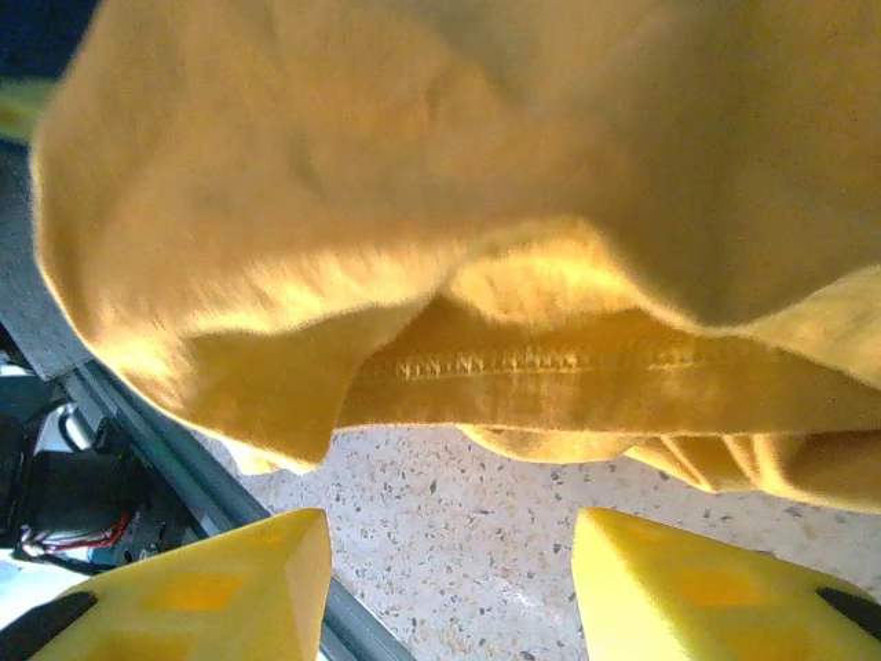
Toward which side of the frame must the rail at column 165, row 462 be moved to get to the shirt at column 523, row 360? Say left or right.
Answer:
right
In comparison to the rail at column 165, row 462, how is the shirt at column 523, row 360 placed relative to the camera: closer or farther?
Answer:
closer
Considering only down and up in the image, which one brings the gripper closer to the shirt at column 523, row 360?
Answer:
up
